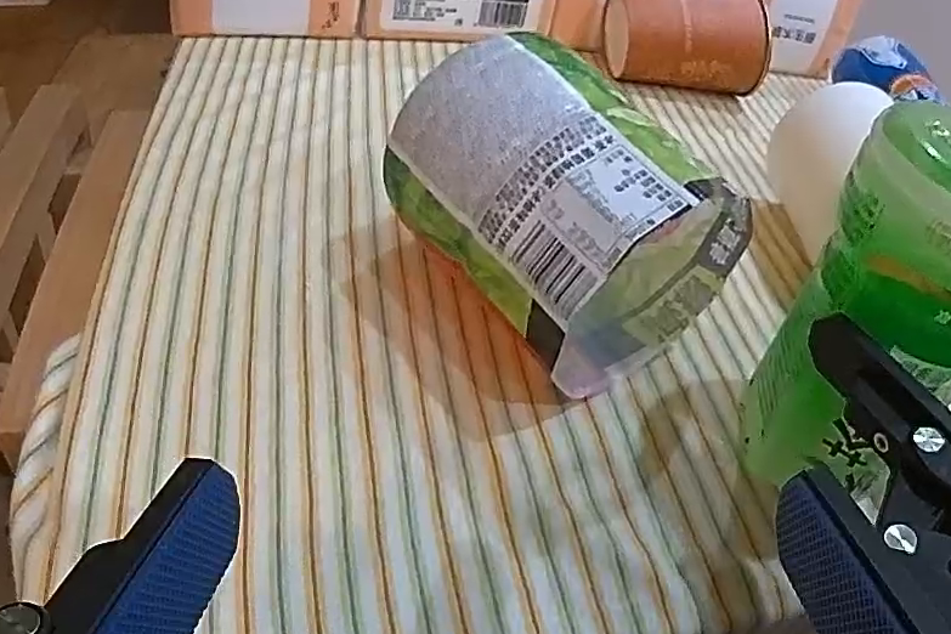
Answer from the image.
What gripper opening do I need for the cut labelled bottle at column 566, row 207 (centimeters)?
I'd say 7.0 cm.
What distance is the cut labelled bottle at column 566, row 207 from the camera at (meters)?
That's 0.199 m.
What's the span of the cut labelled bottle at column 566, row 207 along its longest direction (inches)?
About 4.8 in.
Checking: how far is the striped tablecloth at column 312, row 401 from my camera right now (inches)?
Maybe 8.6 in.
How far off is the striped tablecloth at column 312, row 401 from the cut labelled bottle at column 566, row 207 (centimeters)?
I get 9.6 cm.
